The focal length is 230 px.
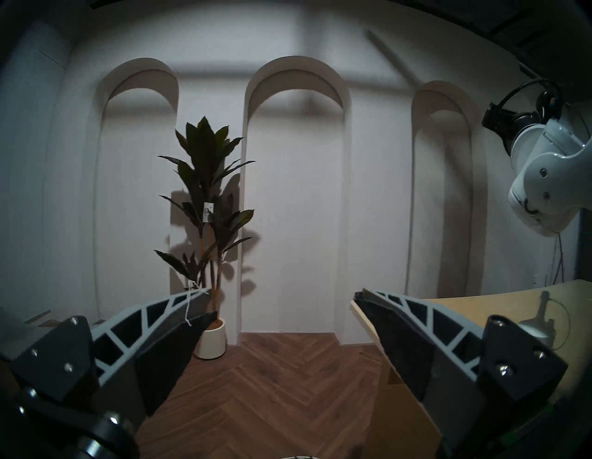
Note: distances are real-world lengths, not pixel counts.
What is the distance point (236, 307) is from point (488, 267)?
2172 millimetres

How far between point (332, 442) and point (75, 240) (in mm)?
2166

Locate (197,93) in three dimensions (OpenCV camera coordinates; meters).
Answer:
(-0.684, -0.978, 1.526)

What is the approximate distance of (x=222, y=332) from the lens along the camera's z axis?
1463 mm

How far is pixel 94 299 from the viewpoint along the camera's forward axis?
1.682m

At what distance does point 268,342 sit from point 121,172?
1.801 m

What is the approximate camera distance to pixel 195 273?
1.371 metres

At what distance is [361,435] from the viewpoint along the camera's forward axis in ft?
2.766

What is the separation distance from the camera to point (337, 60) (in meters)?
1.594

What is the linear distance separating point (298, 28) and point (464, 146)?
5.918 ft

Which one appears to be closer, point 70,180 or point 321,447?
point 321,447

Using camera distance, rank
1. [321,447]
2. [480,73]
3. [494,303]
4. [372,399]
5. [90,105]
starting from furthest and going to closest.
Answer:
[480,73] → [90,105] → [372,399] → [321,447] → [494,303]

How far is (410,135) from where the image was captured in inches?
65.31

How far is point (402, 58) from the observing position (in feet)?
5.353

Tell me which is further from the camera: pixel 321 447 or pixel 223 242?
pixel 223 242

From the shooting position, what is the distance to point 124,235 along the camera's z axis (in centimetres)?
170.3

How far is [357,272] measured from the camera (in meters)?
1.672

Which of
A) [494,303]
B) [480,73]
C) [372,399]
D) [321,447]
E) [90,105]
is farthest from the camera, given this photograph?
[480,73]

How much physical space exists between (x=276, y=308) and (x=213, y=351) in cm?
59.4

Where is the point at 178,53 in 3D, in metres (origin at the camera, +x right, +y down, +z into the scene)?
(-0.864, -1.339, 1.497)

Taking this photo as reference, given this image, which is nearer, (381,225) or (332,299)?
(381,225)

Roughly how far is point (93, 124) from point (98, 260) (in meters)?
1.140

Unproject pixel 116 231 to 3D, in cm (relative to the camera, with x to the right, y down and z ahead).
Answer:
(-143.7, 2.9, 169.7)
